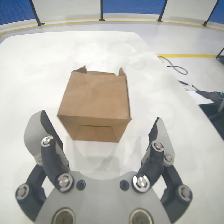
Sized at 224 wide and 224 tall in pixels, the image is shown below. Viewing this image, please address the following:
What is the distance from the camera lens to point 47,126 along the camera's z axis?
8.8 cm

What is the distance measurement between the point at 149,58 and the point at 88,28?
2.345m

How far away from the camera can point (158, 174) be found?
66 millimetres

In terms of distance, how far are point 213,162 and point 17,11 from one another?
11.469ft

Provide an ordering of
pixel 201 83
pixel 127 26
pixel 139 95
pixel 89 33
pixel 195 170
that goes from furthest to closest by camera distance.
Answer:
1. pixel 127 26
2. pixel 201 83
3. pixel 89 33
4. pixel 139 95
5. pixel 195 170

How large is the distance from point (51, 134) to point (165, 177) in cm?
9.9

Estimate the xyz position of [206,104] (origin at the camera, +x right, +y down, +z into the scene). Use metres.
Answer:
(0.531, -0.044, 0.579)

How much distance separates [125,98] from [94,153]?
0.104 m

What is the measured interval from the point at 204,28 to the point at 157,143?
4.339m

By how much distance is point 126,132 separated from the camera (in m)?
0.188

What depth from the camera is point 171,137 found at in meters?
0.193

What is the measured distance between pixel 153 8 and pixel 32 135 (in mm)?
3604

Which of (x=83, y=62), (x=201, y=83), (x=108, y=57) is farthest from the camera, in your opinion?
(x=201, y=83)

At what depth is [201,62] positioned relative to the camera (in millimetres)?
1565

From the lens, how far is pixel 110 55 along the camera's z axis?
342mm

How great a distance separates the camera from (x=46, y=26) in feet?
6.726

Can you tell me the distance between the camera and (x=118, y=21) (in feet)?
7.673

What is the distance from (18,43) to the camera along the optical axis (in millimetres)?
350

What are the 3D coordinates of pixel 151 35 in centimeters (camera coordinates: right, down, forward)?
(76.6, -149.6, 198.6)

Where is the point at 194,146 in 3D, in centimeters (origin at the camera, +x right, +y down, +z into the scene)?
(15.1, 6.4, 18.8)

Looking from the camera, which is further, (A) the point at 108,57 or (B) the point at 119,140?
(A) the point at 108,57

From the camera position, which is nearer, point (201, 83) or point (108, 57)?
point (108, 57)

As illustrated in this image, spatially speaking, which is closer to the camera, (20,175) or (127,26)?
(20,175)
